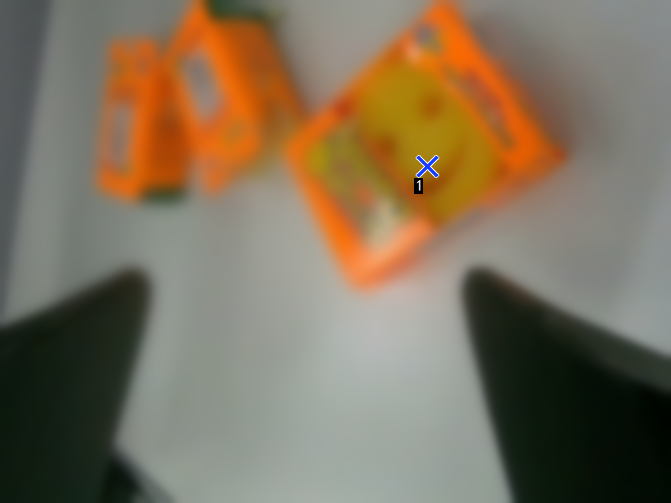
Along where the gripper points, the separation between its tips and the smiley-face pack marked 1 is 12cm.
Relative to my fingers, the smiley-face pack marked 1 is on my right.
